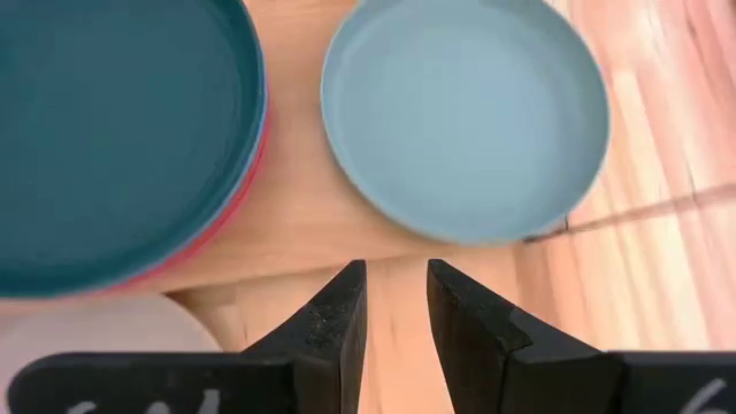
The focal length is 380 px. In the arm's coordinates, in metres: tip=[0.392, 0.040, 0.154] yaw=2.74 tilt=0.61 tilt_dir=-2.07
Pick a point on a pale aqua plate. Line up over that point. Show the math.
Pale aqua plate: at (466, 116)
Going straight down, the gripper lands at: (363, 291)
Error right in the image ≈ 0.066 m
Error up in the image ≈ 0.114 m
Image right, in the arm's axes = (cos(yaw), sin(yaw)) = (cos(2.74), sin(2.74)) = (-0.920, 0.391)
Image up, in the arm's axes = (-sin(yaw), cos(yaw)) = (-0.391, -0.920)
Move = error right · image right + error up · image up = 0.066 · (-0.920, 0.391) + 0.114 · (-0.391, -0.920) = (-0.105, -0.079) m
Goal = tip + move = (0.392, 0.040) + (-0.105, -0.079) = (0.287, -0.039) m
Length of the move = √((-0.105)² + (-0.079)²) = 0.131 m
Lined up already (within 0.02 m)? 0.131 ≥ 0.02, so no
